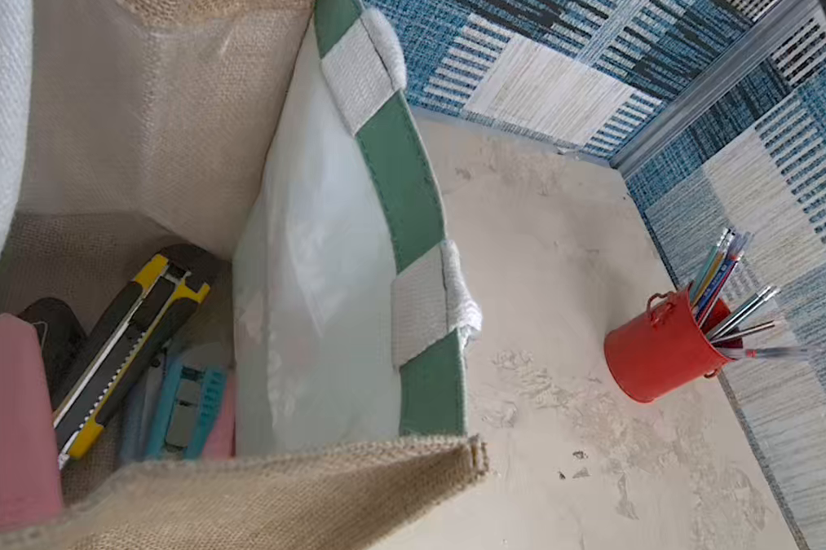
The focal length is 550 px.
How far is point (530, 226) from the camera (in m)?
0.672
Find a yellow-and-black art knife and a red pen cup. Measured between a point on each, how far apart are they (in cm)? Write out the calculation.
Yellow-and-black art knife: at (130, 341), depth ≈ 32.3 cm
Red pen cup: at (664, 354), depth ≈ 60.2 cm
Offset in the image plane ≈ 42.2 cm
Depth offset = 60.2 − 32.3 = 27.9 cm
Straight-line distance = √(offset in the image plane² + depth offset²) = √(42.2² + 27.9²) = 50.6 cm
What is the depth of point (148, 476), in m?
0.107
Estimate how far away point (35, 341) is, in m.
0.292
